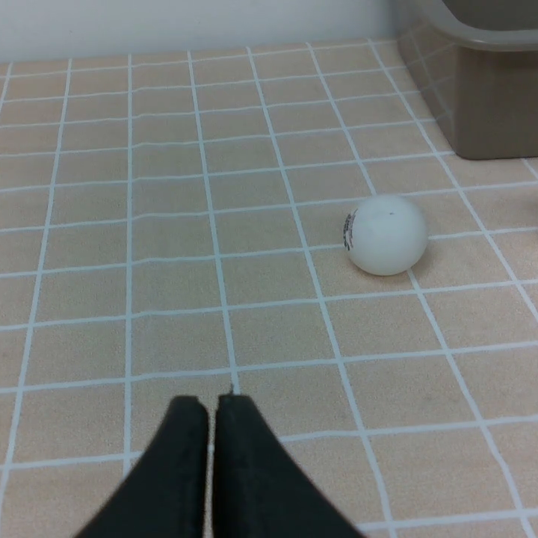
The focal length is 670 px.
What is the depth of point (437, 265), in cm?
34.7
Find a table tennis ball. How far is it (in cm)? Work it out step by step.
Location: (384, 229)
Opposite edges: (344, 235), (427, 235)
Span in pixels = 427 - 344 = 83 px
Actual span ≈ 3.8 cm
Depth = focal length × actual span / span in pixels = 670 × 3.8 / 83 = 30.7 cm
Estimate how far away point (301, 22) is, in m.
0.549
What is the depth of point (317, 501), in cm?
8.2
